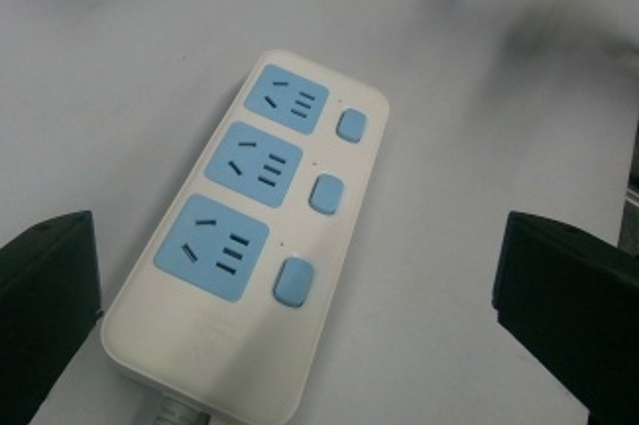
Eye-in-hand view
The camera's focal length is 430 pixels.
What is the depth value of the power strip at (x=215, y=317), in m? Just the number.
0.148
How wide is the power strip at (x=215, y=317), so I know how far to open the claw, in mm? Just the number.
70
